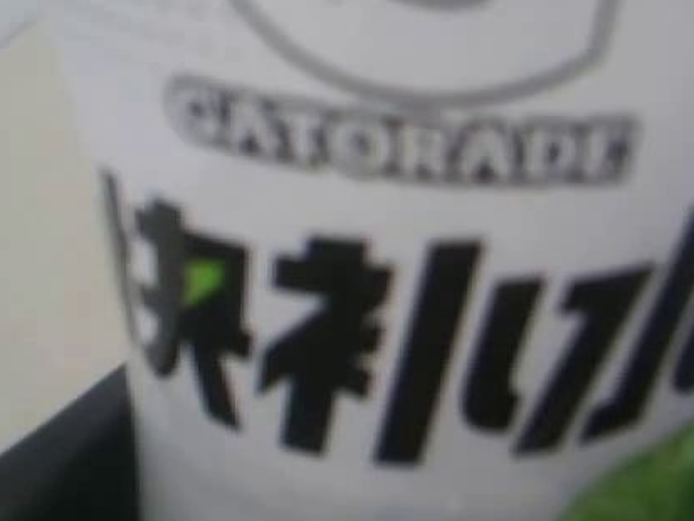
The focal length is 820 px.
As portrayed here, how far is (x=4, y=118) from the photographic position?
31.1 cm

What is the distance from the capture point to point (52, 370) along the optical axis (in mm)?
216

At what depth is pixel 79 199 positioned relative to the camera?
264 millimetres

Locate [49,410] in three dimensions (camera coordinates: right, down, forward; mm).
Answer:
(-70, 35, 207)

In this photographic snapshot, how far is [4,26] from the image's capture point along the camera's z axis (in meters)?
0.351

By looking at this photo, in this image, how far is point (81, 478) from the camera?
82 millimetres

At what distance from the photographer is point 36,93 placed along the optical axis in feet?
1.042

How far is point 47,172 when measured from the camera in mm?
279

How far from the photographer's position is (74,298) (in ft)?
0.762

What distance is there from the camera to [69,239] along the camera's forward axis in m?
0.251

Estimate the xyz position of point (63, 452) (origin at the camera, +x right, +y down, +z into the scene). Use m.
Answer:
(-0.026, 0.018, 0.082)
